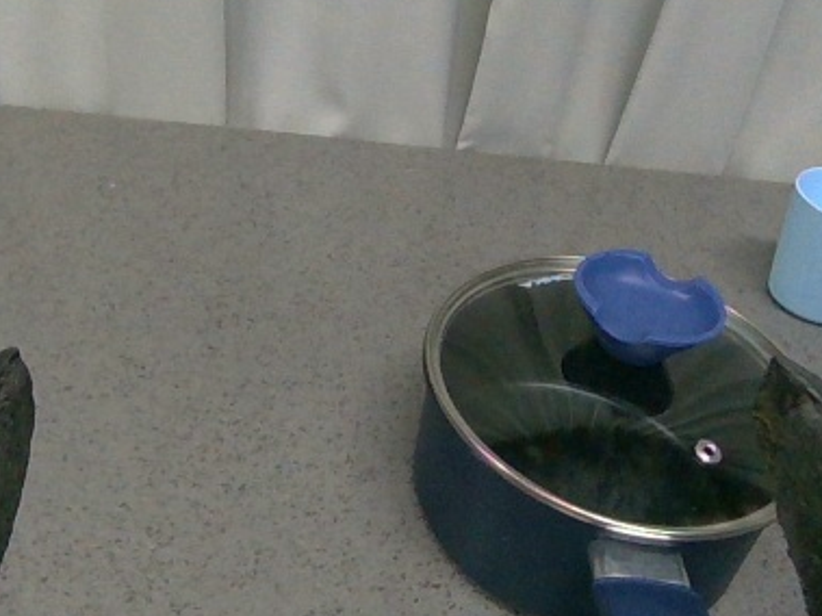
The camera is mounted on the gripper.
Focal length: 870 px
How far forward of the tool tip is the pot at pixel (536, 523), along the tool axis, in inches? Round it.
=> 6
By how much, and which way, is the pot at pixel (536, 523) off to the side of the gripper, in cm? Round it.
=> right 8
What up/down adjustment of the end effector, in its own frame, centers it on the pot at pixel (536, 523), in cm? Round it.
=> down 20
